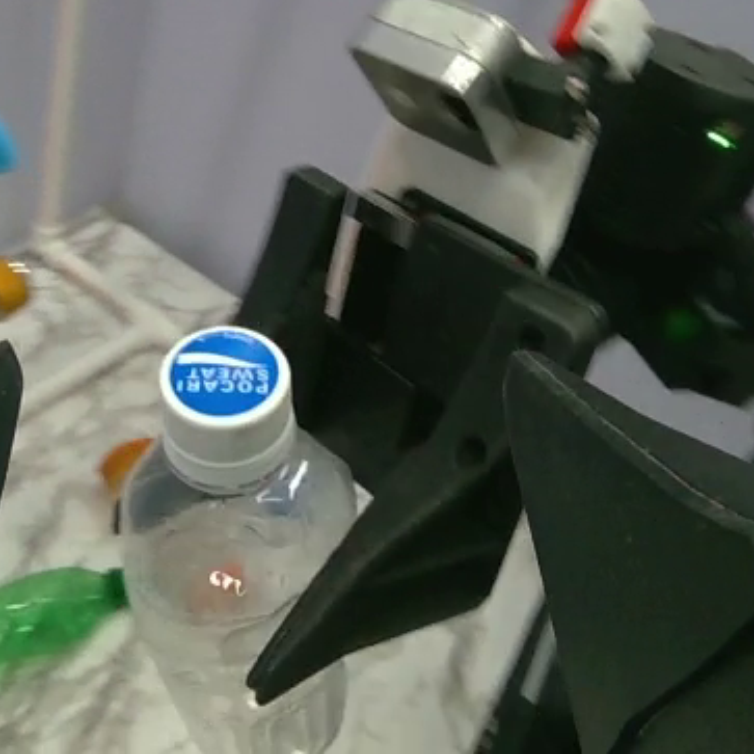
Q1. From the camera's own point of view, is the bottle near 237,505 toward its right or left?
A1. left

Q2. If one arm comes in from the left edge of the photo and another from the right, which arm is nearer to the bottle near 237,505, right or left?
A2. left

